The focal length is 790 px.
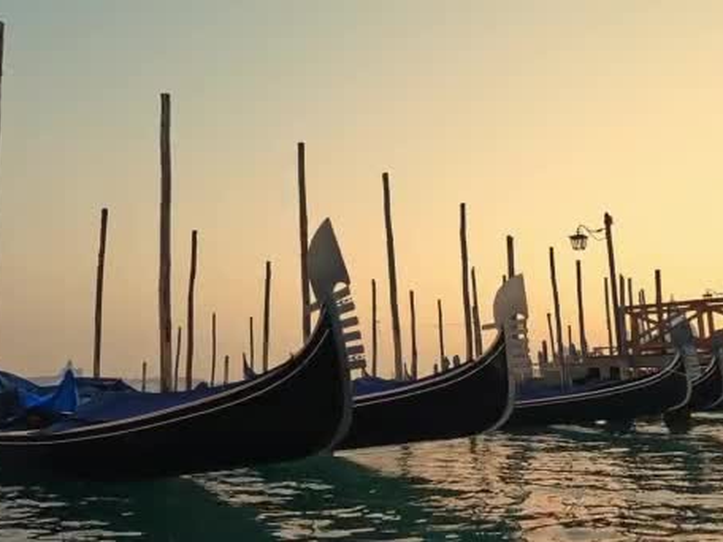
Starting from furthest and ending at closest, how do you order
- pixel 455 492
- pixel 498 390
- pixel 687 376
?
pixel 687 376, pixel 498 390, pixel 455 492

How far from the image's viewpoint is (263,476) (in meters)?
10.3

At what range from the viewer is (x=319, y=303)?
270 inches

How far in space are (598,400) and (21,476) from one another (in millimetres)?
10887

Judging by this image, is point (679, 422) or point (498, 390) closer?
point (498, 390)

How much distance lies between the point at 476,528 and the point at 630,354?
13.0 m

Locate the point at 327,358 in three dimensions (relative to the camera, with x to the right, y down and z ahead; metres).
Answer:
(-0.31, 0.79, 7.14)

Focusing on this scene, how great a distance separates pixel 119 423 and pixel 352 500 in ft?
8.15

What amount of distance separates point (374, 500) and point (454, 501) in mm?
824

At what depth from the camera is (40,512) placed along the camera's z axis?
7.55 meters

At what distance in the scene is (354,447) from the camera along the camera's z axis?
35.6 ft

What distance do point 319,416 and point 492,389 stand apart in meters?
3.99

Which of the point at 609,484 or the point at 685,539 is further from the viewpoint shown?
the point at 609,484

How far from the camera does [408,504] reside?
306 inches

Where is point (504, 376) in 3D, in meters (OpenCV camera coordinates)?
(1.94, 1.42, 10.75)

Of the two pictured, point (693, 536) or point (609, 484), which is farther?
point (609, 484)

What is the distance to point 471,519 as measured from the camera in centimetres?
687

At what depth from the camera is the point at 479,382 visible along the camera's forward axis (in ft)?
35.0

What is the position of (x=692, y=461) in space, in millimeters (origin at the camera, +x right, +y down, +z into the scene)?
(4545, 2628, 10957)

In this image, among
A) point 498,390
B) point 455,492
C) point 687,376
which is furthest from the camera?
point 687,376

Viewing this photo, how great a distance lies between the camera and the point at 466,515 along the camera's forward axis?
277 inches

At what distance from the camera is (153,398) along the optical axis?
8.16 metres

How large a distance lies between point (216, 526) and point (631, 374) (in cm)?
1343
